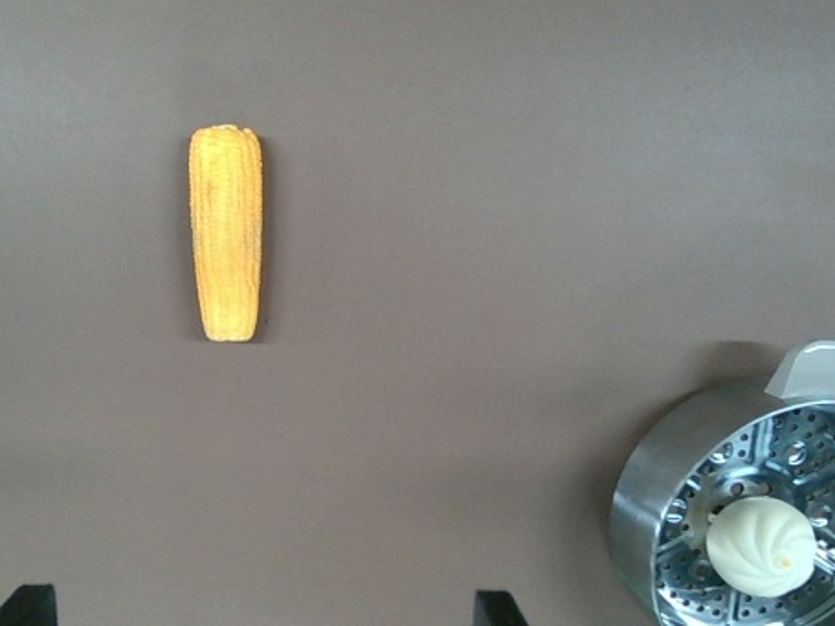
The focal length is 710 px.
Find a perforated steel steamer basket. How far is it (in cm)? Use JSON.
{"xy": [810, 441], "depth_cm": 57.6}
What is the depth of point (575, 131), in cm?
53.1
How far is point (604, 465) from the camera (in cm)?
58.3
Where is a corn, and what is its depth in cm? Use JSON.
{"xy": [226, 151], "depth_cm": 49.1}
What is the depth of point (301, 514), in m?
0.590
